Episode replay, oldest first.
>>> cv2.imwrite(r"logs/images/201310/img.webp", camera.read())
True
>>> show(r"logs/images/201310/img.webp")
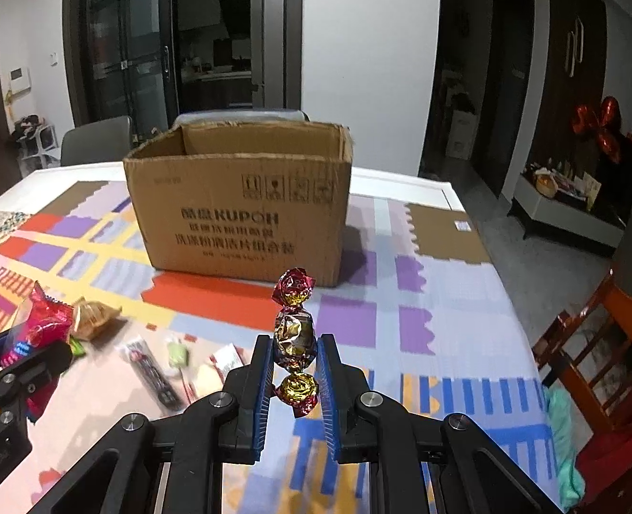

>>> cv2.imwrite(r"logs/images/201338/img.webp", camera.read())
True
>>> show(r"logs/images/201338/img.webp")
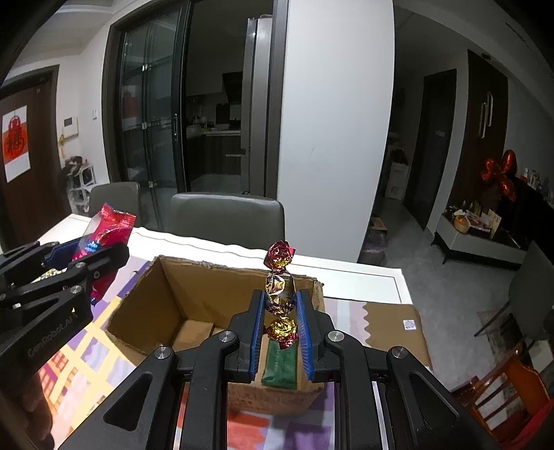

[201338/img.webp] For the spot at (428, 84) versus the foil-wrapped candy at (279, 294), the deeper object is the spot at (428, 84).
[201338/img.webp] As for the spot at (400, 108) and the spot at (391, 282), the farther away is the spot at (400, 108).
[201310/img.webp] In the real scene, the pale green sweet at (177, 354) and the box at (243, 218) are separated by 6 in, point to point.
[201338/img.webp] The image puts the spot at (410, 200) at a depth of 109 in.
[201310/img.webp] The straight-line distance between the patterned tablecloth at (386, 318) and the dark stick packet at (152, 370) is 10 in.
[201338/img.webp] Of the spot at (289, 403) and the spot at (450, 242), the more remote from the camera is the spot at (450, 242).
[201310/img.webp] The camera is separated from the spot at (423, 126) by 48 in.
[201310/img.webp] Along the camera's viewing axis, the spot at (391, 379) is 10 in out.
